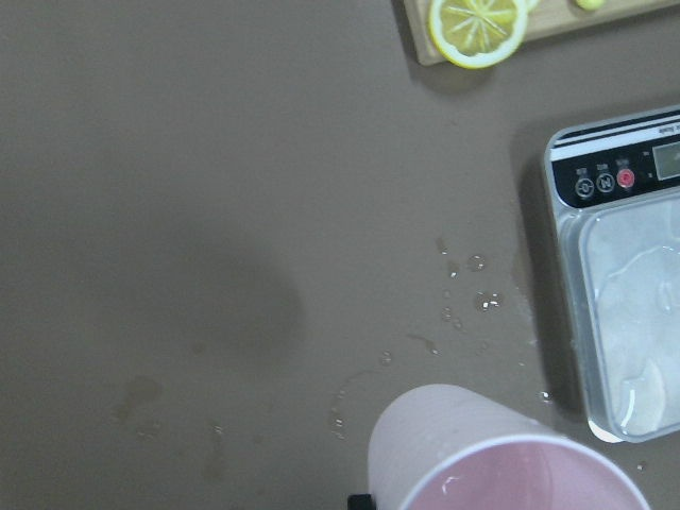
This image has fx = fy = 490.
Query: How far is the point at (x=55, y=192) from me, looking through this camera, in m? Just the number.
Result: 0.275
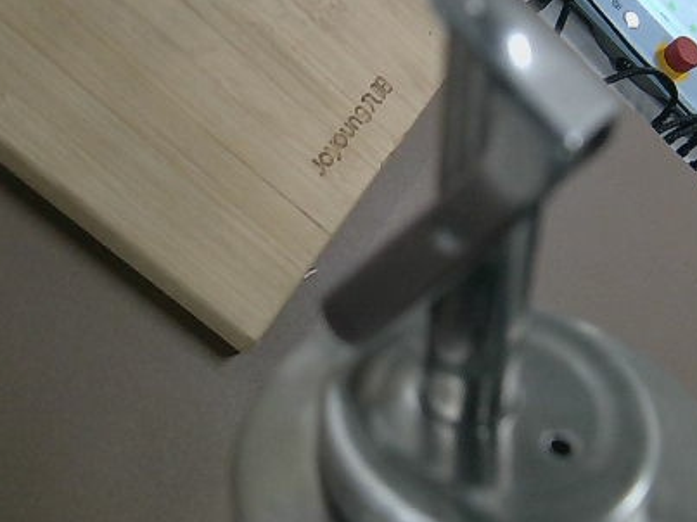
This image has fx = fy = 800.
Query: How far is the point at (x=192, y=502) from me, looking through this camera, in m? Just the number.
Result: 0.312
